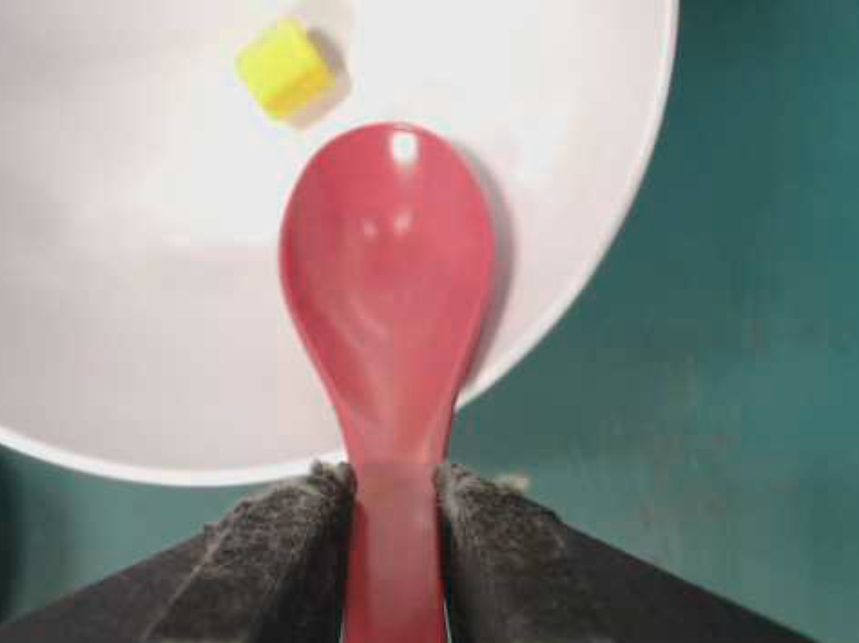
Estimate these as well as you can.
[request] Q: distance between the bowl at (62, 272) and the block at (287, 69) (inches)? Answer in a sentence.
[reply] The 3D distance between the bowl at (62, 272) and the block at (287, 69) comes to 2.3 inches.
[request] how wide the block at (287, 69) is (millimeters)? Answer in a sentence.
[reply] Width-wise, the block at (287, 69) comes in at 15 millimeters.
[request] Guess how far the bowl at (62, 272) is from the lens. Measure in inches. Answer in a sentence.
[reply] The depth of the bowl at (62, 272) is 9.1 inches.
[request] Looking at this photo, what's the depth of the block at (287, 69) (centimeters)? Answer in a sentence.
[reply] The block at (287, 69) has a depth from the camera of 23.2 centimeters.
